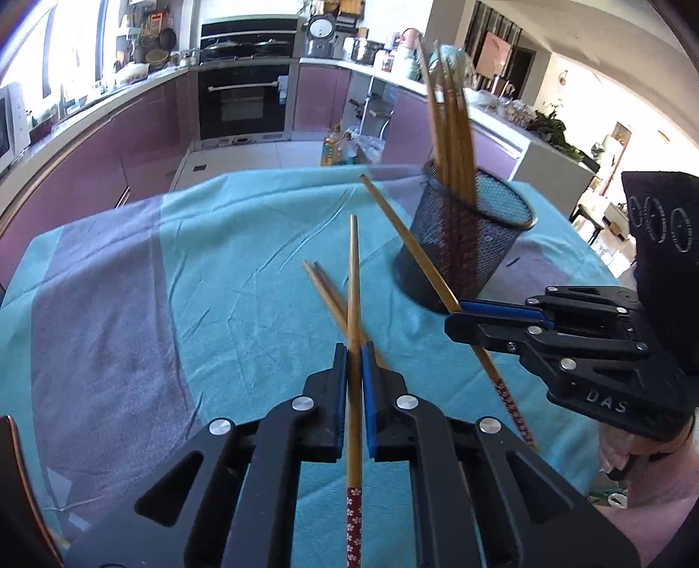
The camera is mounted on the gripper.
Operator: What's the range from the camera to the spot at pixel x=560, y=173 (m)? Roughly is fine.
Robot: Roughly 0.66 m from the viewpoint.
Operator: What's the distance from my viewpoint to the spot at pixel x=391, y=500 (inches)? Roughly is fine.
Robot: Its depth is about 4 in.
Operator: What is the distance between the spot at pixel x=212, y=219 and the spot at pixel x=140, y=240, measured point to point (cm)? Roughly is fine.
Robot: Around 7 cm, point to point.
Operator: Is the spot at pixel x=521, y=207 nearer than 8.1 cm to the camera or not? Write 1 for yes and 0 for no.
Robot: 0
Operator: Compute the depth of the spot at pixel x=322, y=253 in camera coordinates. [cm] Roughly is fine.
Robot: The depth is 21 cm.
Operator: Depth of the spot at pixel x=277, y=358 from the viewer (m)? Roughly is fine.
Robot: Maybe 0.15 m.
